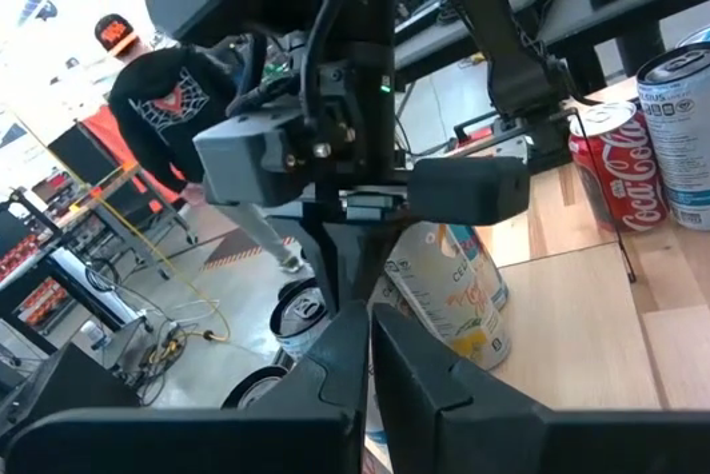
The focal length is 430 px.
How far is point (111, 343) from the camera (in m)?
3.314
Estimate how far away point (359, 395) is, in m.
0.062
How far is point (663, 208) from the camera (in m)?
0.408
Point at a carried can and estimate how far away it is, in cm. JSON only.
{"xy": [611, 151], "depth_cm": 37.8}
